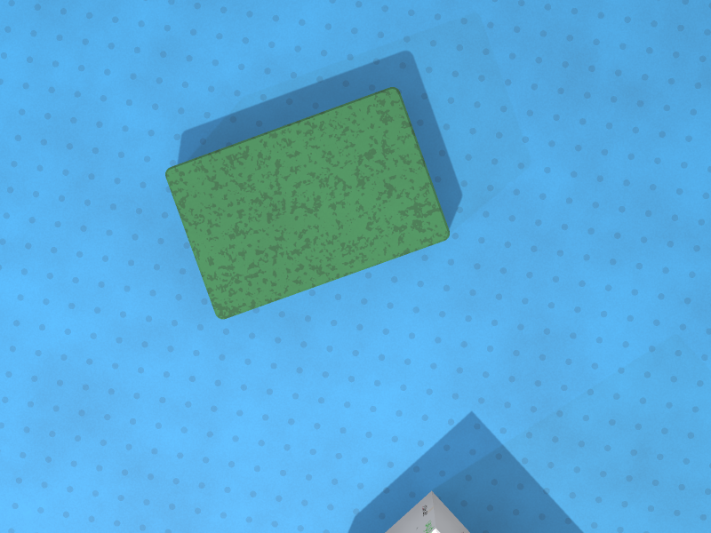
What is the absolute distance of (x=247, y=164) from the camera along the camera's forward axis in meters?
0.572

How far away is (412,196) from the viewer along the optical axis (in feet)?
1.870

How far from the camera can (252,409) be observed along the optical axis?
0.604 meters

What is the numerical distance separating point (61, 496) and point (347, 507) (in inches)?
5.32

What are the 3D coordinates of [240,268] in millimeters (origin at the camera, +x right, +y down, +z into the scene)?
(-51, 1, 574)

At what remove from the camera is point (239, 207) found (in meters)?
0.573

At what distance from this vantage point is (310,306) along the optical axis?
601 millimetres

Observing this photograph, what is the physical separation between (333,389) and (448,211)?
0.324 feet

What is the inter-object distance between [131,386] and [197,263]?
0.244ft

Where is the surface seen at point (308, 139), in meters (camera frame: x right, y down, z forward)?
(-0.021, -0.056, 0.570)

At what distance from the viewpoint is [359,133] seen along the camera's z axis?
22.42 inches

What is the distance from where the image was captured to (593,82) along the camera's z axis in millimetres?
592

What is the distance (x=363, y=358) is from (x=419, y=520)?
0.081 metres

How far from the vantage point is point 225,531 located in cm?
60.7

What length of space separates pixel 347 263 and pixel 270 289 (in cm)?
3.6

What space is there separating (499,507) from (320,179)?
17.6cm

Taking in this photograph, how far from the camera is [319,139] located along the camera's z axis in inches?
22.45

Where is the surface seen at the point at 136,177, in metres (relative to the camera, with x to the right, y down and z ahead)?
(-0.102, -0.042, 0.601)
